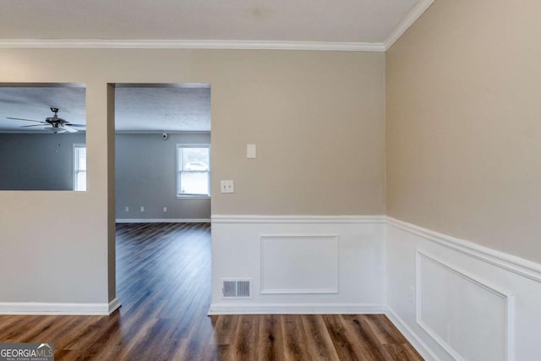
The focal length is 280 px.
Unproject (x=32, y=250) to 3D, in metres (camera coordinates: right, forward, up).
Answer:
(-2.09, 2.43, -0.62)

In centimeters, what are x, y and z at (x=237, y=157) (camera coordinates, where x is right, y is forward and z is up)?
(-29, 244, 20)

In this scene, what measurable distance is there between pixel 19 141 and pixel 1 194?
22.6 feet

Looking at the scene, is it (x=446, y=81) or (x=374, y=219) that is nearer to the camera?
(x=446, y=81)

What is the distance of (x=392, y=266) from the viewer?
2338mm

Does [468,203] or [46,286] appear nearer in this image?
[468,203]

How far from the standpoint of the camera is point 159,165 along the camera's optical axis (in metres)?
7.47

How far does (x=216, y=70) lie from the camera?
2430 millimetres

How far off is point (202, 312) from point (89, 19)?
2.52m

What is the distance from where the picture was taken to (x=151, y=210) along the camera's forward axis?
7559mm

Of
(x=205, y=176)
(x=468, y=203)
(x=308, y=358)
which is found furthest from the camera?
(x=205, y=176)

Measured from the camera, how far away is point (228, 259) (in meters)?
2.45

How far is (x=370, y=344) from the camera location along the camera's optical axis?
199cm

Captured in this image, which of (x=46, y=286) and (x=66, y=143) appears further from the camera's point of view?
(x=66, y=143)

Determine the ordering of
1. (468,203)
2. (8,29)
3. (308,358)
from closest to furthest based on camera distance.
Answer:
(468,203), (308,358), (8,29)

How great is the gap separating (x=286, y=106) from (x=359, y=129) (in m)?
0.68

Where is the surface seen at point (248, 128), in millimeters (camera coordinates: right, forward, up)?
(-190, 2434, 454)

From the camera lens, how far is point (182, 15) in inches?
78.6

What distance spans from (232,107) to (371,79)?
49.8 inches

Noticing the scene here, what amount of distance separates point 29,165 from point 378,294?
30.3 ft

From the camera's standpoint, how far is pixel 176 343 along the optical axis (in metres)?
2.00

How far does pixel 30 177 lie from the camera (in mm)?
7621

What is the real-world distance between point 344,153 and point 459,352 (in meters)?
1.56
